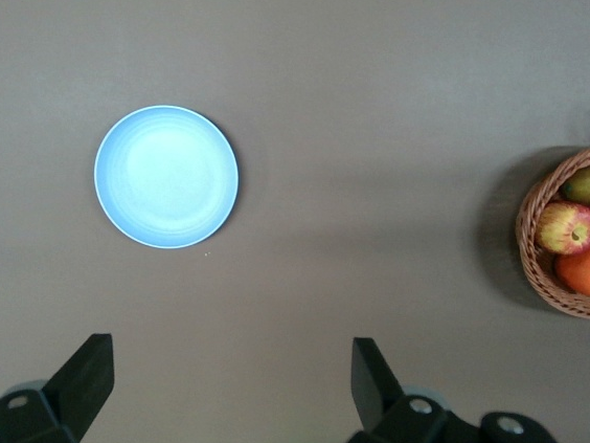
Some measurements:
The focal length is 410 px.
Is the blue plate located at (x=165, y=175) narrow enough to fit between gripper fingers that open to 3 in?
A. Yes
B. No
Answer:
B.
Moving the blue plate located at (x=165, y=175) toward the apple located at (x=564, y=228): is that a move to the left or to the right in this view?
A. right
B. left
Answer:
A.
